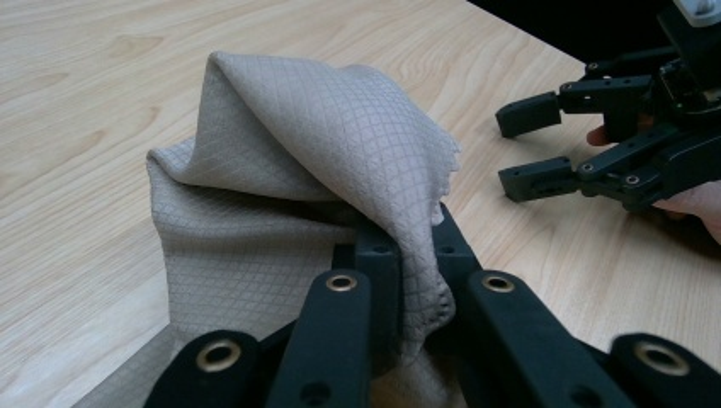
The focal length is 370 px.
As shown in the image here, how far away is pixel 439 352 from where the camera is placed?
0.086 meters

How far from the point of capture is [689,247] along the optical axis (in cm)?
24.1

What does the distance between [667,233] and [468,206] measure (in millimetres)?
142

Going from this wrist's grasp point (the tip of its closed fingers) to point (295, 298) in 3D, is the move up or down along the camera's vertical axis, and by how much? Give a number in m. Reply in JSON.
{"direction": "down", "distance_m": 0.022}

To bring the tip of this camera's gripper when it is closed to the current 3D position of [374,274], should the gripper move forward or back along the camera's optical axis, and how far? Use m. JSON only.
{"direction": "back", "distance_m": 0.035}

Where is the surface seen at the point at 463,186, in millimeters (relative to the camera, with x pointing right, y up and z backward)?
(65, 12, -235)

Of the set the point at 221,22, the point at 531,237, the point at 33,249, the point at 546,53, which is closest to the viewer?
the point at 33,249

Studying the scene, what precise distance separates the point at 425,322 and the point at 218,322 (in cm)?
7.8

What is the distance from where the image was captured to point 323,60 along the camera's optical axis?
0.287 m

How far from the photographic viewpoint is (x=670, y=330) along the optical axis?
200 mm

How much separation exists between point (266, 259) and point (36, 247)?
120 millimetres

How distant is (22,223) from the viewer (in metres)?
0.168

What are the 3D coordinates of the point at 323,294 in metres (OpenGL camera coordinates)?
(-0.007, -0.017, -0.069)

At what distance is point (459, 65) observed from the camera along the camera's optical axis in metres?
0.320

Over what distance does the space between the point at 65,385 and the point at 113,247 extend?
0.058 m

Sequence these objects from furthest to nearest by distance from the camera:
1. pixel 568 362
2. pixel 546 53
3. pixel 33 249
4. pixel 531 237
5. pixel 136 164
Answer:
pixel 546 53 > pixel 531 237 > pixel 136 164 > pixel 33 249 > pixel 568 362

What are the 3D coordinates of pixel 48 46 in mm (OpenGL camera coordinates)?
(-204, 103, -239)

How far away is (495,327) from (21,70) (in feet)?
0.978

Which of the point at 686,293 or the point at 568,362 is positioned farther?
the point at 686,293

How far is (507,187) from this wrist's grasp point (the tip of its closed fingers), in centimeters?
13.9

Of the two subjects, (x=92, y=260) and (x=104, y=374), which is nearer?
(x=104, y=374)

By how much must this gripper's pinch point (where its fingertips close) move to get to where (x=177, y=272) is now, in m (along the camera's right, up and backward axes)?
(-0.078, -0.018, -0.023)

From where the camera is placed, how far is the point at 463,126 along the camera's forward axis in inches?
10.66

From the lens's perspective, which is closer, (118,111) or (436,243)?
(436,243)

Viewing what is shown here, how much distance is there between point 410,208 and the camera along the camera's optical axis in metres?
0.085

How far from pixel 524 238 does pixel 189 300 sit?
0.181 metres

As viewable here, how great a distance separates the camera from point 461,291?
77 millimetres
